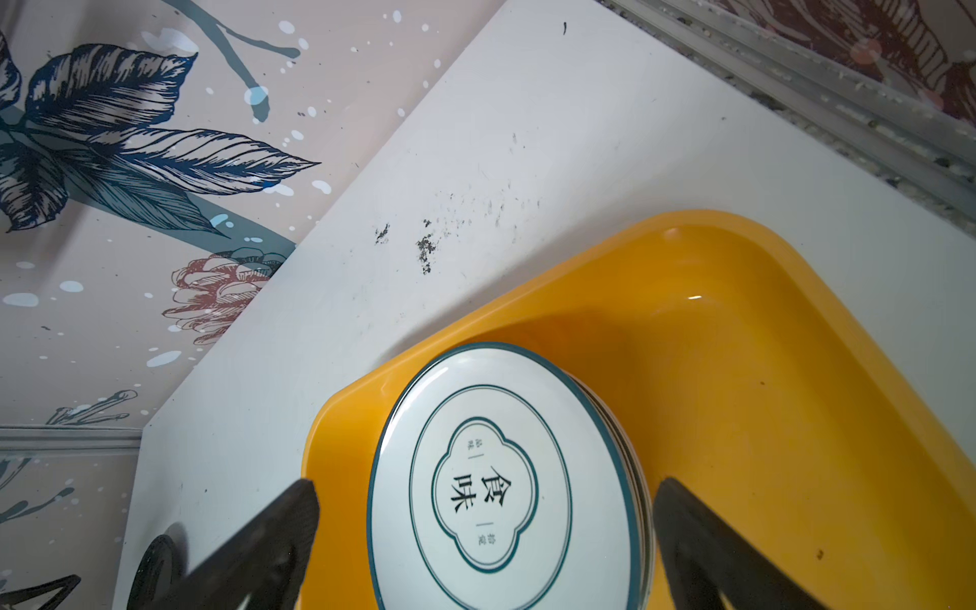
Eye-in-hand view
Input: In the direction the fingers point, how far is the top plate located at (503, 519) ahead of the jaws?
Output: 6.4 centimetres
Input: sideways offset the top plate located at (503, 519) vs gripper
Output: Right: 1.2 centimetres
